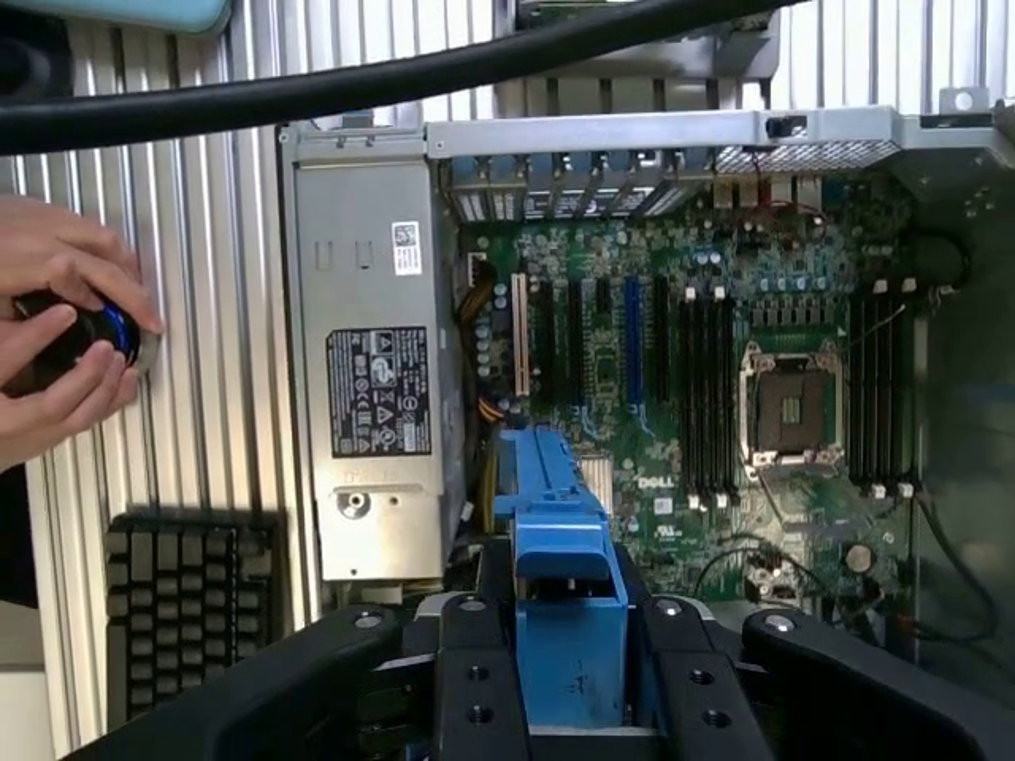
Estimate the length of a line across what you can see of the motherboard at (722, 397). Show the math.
Real span ≈ 31.6 cm
Endpoints: (484, 418), (911, 381)
Span in pixels = √((911 − 484)² + (418 − 381)²) = 429 px
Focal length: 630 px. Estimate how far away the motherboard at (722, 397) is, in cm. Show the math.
Distance = focal length × real span / span in pixels = 630 × 31.6 / 429 = 46.4 cm
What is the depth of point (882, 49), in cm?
45.7
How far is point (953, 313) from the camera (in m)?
0.416
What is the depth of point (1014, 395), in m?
0.363
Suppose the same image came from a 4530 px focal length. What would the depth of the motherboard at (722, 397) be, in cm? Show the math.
Distance = focal length × real span / span in pixels = 4530 × 31.6 / 429 = 333.7 cm
